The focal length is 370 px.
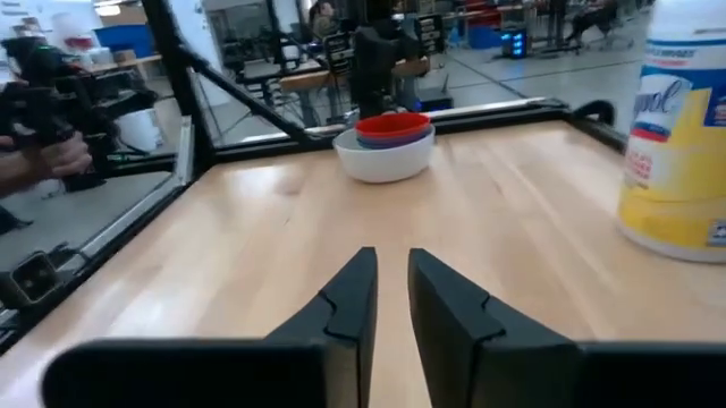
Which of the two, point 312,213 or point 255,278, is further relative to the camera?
point 312,213

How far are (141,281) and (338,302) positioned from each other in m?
0.437

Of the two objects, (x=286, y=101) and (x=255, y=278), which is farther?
(x=286, y=101)

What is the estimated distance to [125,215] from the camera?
57.2cm

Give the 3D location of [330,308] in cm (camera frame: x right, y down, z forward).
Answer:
(-0.6, 2.0, 6.8)

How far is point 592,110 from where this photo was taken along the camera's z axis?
64.4 centimetres

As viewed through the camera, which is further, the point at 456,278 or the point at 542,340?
the point at 456,278

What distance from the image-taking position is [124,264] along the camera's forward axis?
46.4 centimetres

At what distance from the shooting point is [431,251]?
15.32 inches

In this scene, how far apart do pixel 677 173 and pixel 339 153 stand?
0.402 metres

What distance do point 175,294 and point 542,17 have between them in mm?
6063

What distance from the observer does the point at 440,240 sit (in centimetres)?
40.4

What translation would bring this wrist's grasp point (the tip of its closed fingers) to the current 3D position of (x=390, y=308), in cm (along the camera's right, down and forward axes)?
(1.6, 7.4, 21.4)

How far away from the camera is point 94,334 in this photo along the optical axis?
35.2 cm

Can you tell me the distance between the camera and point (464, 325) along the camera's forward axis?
2.54 inches

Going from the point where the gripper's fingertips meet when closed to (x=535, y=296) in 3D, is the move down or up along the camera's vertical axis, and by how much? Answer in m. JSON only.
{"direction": "down", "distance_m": 0.060}

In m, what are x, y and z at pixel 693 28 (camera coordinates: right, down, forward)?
(0.234, -0.122, 0.257)

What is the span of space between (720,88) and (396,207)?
0.320 meters

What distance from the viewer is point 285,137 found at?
78.9cm

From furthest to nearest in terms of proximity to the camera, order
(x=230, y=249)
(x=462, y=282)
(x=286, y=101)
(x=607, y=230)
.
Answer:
(x=286, y=101), (x=230, y=249), (x=607, y=230), (x=462, y=282)

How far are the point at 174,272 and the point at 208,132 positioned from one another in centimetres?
43.1

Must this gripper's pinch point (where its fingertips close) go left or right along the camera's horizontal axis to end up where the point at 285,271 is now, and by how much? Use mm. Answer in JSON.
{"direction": "left", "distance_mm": 91}

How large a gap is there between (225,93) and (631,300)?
0.788m

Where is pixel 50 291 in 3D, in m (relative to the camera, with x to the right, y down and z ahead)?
(-0.343, 0.098, 0.404)

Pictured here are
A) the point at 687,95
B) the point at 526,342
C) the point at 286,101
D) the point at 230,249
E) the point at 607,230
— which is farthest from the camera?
the point at 286,101

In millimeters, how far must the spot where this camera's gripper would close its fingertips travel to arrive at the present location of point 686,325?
279

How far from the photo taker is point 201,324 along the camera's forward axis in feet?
1.120
